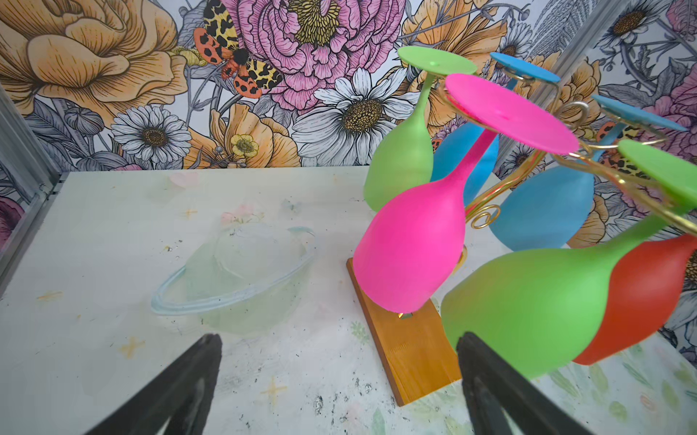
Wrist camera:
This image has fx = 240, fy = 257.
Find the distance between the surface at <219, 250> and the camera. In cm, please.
about 42.2 cm

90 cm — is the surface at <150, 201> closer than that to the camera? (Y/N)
Y

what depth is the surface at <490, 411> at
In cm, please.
about 8.2 cm

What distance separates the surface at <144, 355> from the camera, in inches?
about 12.0 in

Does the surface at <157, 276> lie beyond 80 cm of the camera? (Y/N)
N

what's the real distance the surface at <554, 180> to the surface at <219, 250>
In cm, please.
about 48.2 cm

